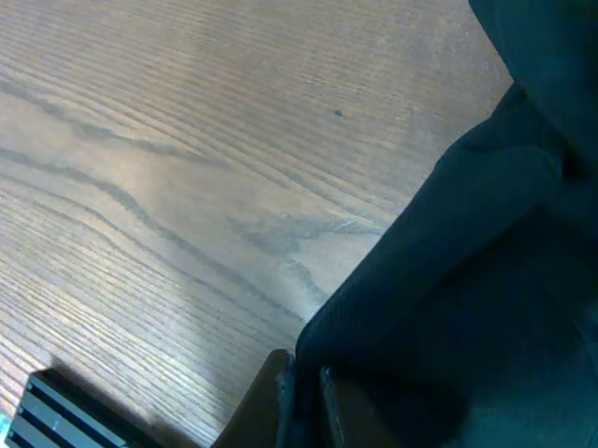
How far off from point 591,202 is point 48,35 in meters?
0.455

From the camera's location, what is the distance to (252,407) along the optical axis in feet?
0.223

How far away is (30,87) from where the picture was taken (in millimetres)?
412

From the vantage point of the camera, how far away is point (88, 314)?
0.362 m

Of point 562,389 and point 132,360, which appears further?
point 132,360

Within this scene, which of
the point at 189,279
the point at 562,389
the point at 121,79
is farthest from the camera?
the point at 121,79

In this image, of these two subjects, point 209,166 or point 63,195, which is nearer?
point 209,166

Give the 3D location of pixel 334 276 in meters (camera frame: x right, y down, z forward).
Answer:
(0.024, 0.035, 0.295)

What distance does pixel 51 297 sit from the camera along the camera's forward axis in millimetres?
378

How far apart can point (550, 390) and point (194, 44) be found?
1.091ft

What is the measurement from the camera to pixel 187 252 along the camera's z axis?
33.6 centimetres

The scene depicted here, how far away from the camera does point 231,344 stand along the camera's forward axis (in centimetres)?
31.6

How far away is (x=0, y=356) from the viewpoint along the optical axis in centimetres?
39.1

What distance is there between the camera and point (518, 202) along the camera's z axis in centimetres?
22.9

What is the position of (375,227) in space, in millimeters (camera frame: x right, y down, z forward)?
(50, 2, 289)

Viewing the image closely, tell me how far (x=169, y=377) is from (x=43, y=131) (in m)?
0.247

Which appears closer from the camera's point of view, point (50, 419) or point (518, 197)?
point (518, 197)

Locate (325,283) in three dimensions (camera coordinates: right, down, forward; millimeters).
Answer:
(17, 40, 297)

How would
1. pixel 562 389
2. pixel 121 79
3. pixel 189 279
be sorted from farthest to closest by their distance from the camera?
pixel 121 79 → pixel 189 279 → pixel 562 389

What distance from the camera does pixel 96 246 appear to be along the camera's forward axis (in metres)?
0.366

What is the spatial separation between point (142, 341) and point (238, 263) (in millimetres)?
100

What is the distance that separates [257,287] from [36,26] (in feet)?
1.094

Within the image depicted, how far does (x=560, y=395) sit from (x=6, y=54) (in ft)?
1.715
